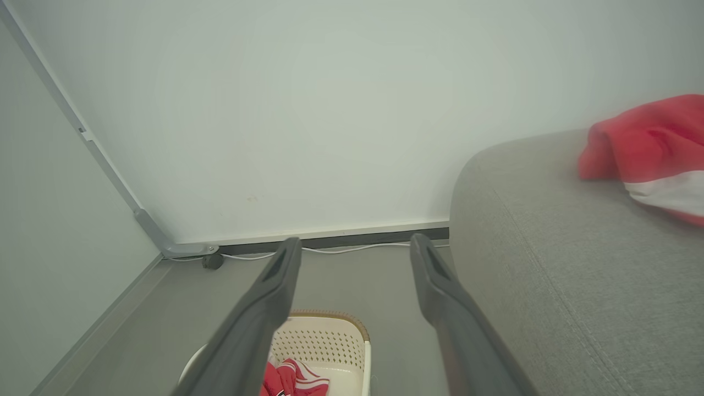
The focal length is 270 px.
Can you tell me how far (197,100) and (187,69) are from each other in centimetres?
7.2

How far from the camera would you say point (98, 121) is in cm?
73.9

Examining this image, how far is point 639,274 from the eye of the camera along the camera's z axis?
21.4 cm

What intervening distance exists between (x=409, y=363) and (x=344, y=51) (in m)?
0.670

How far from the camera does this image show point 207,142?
0.749m

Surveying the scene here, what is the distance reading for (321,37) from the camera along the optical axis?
0.574 metres

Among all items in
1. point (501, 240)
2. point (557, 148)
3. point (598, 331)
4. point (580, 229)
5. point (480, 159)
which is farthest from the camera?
point (480, 159)

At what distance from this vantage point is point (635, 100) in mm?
557

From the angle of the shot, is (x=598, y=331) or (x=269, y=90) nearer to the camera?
(x=598, y=331)

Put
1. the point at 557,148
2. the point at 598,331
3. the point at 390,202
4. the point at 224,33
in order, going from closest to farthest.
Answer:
the point at 598,331
the point at 557,148
the point at 224,33
the point at 390,202

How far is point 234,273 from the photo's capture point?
2.953 ft

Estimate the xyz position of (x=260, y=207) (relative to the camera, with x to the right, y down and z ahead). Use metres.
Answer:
(-0.280, -0.030, 0.860)

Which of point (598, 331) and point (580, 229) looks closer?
point (598, 331)

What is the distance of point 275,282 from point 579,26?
74.1 centimetres

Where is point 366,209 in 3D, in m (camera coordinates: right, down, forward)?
(0.050, -0.023, 0.822)

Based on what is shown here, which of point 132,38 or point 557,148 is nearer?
point 557,148

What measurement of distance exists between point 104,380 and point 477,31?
1.180 metres

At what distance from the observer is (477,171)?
0.476 meters

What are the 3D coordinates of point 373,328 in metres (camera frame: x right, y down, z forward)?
(0.055, 0.262, 0.630)

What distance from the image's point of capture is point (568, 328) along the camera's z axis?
0.222 m

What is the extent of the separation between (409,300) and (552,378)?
459 millimetres

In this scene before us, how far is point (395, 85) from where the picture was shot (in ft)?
2.009

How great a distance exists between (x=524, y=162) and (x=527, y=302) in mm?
240
